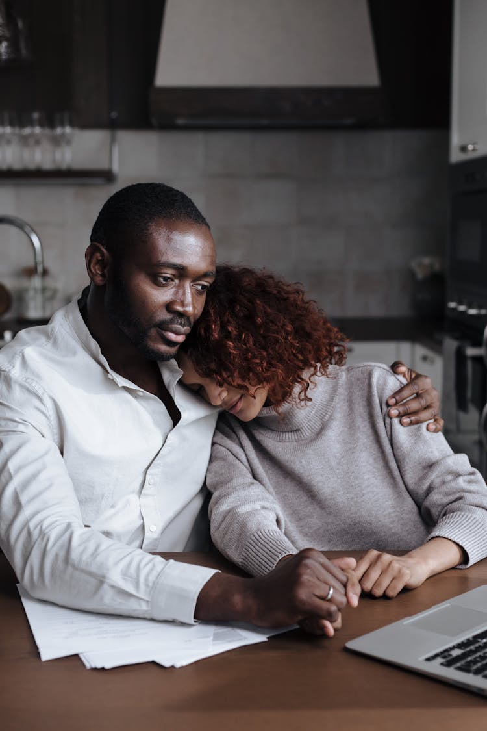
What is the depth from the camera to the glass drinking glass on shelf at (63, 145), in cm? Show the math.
Edge pixels: (62, 114), (62, 169)
True span across the view ≈ 23.5 cm
Span in the image = 169 − 114 = 55 px
Focal length ≈ 860 px
Distance = focal length × true span ÷ span in the image = 860 × 23.5 ÷ 55 = 367.5 cm
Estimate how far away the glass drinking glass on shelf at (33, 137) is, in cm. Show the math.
Edge pixels: (32, 112), (32, 169)
True span across the view ≈ 24.3 cm
Span in the image = 169 − 112 = 57 px
Distance = focal length × true span ÷ span in the image = 860 × 24.3 ÷ 57 = 366.6 cm
